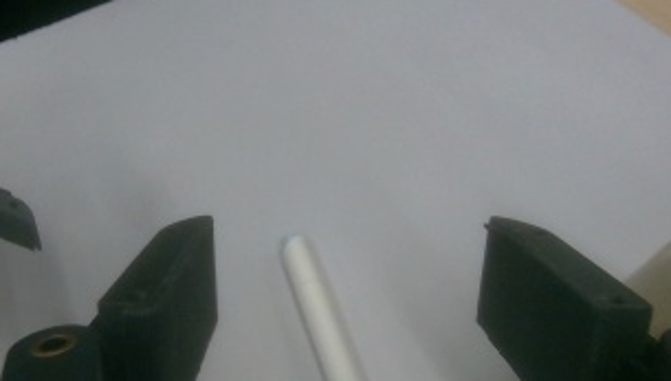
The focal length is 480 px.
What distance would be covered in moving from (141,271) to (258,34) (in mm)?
291

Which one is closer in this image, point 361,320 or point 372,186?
point 361,320

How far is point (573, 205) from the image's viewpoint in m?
0.252

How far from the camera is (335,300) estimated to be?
0.229 m

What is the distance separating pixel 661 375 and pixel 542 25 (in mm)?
307

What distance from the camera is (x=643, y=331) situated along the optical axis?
6.9cm

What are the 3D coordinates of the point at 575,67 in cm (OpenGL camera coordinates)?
(14.6, 7.5, -30.5)

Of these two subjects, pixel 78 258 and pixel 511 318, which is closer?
pixel 511 318

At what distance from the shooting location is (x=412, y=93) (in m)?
0.299

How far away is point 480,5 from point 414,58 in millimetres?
68

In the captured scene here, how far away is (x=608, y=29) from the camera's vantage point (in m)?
0.321

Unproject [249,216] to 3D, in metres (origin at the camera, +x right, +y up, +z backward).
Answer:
(-0.047, -0.014, -0.257)

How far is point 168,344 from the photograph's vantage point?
2.61 inches

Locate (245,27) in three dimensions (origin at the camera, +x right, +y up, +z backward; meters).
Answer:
(-0.064, 0.115, -0.341)

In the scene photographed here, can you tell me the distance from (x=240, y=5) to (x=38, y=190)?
0.191m

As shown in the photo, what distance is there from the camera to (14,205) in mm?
177

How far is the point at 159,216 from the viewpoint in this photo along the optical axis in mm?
260

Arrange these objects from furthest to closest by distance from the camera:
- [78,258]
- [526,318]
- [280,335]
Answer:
[78,258]
[280,335]
[526,318]

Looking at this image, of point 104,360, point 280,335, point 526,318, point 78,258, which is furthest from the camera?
point 78,258

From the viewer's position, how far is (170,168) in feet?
0.911

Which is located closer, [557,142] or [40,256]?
[40,256]

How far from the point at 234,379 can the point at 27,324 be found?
0.370 ft

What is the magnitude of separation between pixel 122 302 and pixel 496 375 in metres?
0.186
